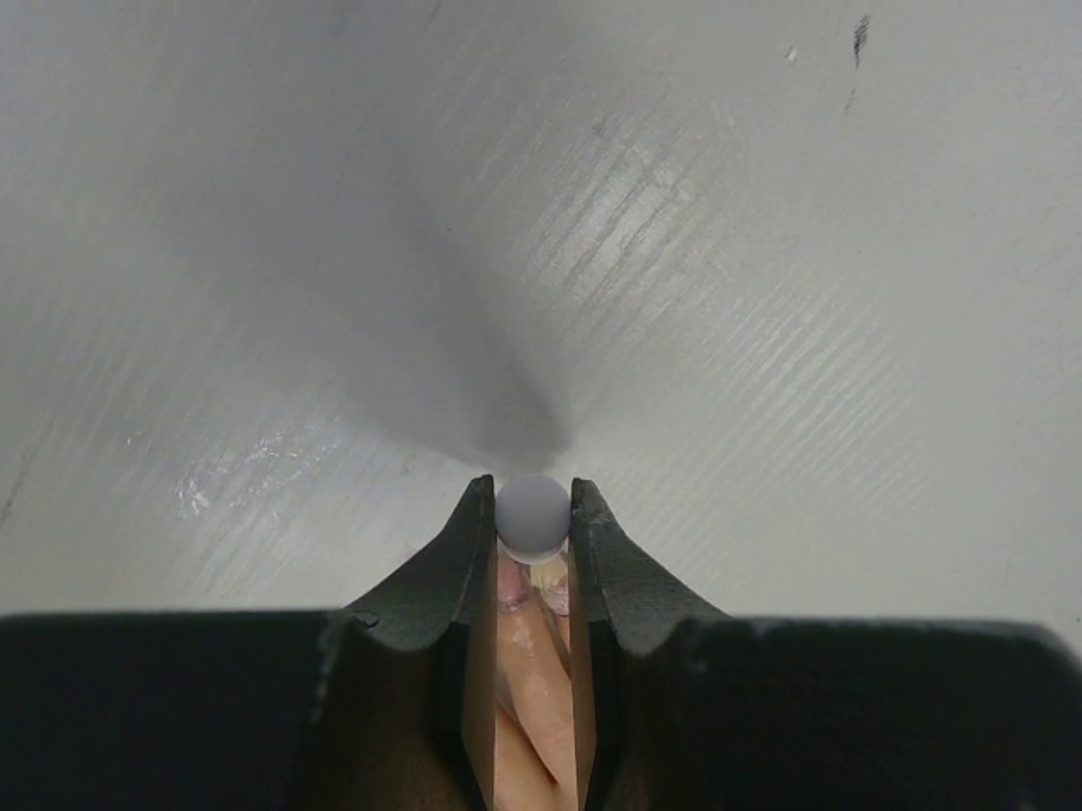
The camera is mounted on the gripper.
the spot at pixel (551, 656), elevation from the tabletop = 1.6 cm
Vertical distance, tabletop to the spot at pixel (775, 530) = 0.0 cm
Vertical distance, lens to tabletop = 12.6 cm
